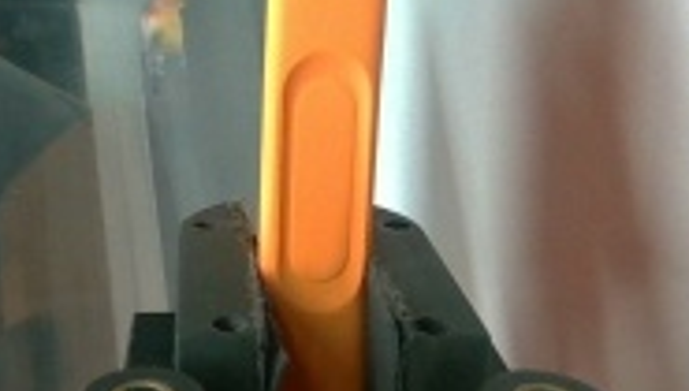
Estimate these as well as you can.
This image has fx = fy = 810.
Need depth of the surface at x=158, y=16 from the camera. Report lengths in millimeters. Digits only.
340
what is distance of the surface at x=459, y=46 to the camera
Report lengths in millimeters. Digits only.
177
depth from camera for the surface at x=1, y=50
Report lengths in millimeters. Digits only.
339
The surface at x=638, y=57 and the surface at x=526, y=128: which of them is farther from the lens?
surface at x=526, y=128
Work out how far the surface at x=582, y=284 is from the camera's viewpoint. Report lengths in millimeters. Digits only.
153
distance the surface at x=526, y=128 and the surface at x=582, y=284
Report lengths in millimeters. Digits only.
31
Taking depth into account, what's the distance between the surface at x=638, y=57 and the surface at x=124, y=27? Report lengths in millimeters. Digits only.
268
Please report the distance between the lens and the surface at x=124, y=27. Report lengths in millimeters. Digits only.
358
